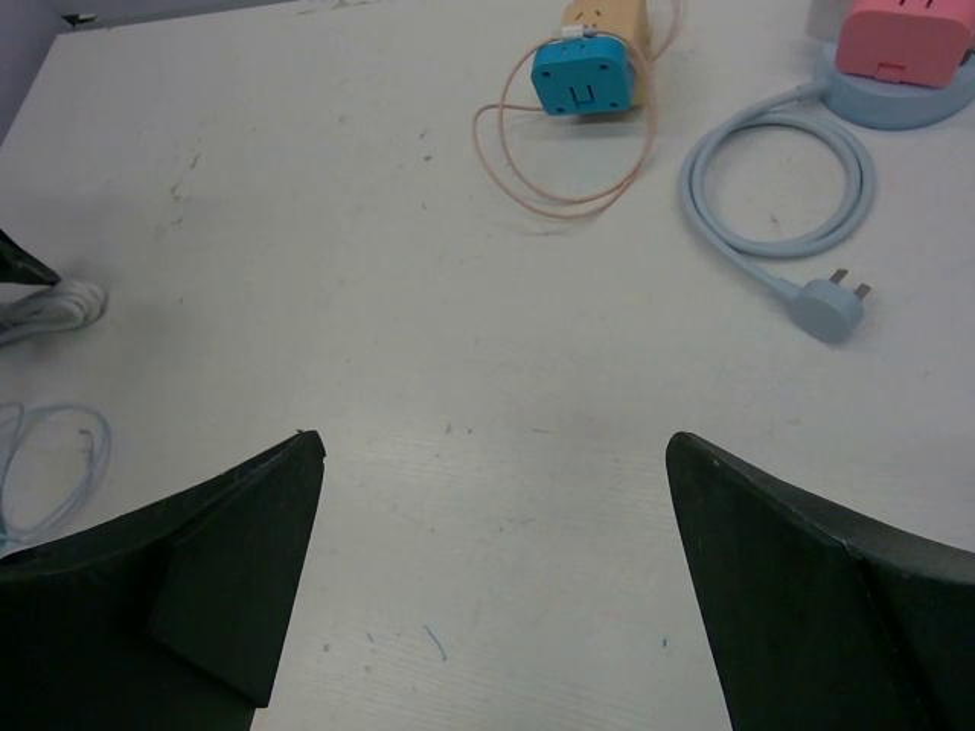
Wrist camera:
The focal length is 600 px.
Input: Scanning the image like a line of English text, which would you come to first, the blue block seen at (581, 75) or the pink plug?
Output: the blue block
Input: If sunlight bounced off a mirror at the pink plug and landed on the blue block seen at (581, 75), which way in the frame would the reflected light travel, right or left?
Output: left
